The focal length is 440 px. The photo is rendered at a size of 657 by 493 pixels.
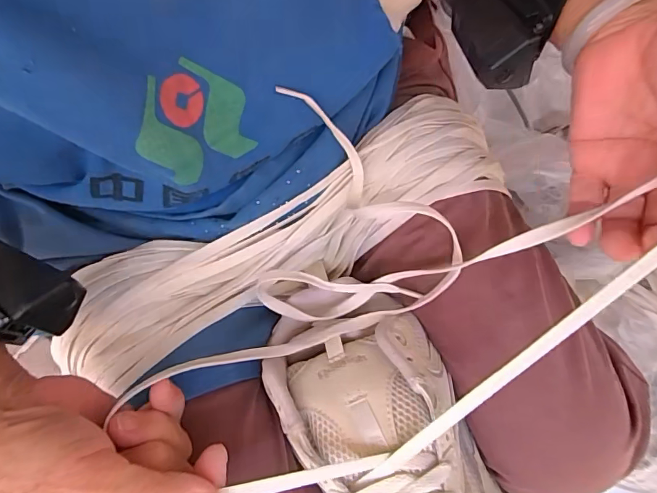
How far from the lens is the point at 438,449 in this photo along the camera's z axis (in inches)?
8.80

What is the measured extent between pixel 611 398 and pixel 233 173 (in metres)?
0.254

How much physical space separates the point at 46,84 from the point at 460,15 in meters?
0.233

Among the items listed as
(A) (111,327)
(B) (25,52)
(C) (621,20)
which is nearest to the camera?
(B) (25,52)

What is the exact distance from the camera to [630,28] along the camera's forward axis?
0.219 metres

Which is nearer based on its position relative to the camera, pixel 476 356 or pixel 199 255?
pixel 476 356

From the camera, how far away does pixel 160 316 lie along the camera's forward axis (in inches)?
10.74

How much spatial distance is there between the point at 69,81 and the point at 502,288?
24.6 centimetres

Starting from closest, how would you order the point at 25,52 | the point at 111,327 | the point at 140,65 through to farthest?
the point at 25,52, the point at 140,65, the point at 111,327

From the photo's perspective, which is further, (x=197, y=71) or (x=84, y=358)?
(x=84, y=358)

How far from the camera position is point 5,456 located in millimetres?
171

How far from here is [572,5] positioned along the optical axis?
0.239 meters

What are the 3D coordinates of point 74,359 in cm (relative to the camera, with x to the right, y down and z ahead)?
(-16.1, 7.2, 27.6)

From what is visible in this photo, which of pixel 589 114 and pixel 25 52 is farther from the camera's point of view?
pixel 589 114

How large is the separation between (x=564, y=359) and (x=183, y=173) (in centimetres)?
23.2

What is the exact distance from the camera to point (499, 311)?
0.853 ft

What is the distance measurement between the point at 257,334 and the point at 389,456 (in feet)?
0.432

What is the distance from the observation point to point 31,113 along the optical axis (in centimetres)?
18.4

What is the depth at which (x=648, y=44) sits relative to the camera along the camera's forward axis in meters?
0.212

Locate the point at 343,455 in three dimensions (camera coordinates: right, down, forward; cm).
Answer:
(0.8, 10.9, 22.9)

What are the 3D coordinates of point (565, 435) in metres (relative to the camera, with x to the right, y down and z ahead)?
(0.124, 0.099, 0.229)

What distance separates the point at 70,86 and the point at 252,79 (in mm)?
91

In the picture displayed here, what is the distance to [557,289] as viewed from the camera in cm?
26.7
